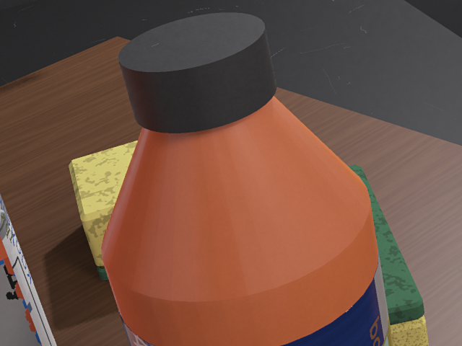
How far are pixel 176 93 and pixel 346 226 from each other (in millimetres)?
44

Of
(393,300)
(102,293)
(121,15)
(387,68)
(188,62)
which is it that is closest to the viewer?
(188,62)

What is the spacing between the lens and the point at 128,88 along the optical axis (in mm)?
183

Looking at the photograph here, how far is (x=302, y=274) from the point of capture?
179mm

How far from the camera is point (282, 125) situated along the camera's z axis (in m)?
0.187

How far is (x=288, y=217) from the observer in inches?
7.12

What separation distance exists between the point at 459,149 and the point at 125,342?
17.1 cm

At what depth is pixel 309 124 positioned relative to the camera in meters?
0.458

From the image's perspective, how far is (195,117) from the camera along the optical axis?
17.6 cm

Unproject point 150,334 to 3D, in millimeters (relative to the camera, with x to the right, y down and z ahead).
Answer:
(-17, 33, 191)

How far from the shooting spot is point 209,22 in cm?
19.2

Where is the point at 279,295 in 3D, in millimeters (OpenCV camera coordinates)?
(9, 24, 179)

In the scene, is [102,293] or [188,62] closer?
[188,62]

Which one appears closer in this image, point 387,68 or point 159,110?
point 159,110

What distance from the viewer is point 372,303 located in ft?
0.648

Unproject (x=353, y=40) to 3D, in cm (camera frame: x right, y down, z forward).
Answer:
(7.3, -7.9, 55.0)

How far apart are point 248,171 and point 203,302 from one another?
0.027 metres

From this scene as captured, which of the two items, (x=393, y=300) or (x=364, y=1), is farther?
(x=364, y=1)

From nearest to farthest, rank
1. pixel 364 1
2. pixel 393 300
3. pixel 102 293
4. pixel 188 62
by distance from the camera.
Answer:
pixel 188 62
pixel 393 300
pixel 102 293
pixel 364 1

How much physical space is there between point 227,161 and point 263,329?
0.111 feet

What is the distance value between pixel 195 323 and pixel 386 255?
11.5 cm

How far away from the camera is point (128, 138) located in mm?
488

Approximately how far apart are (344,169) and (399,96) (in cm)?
28.0
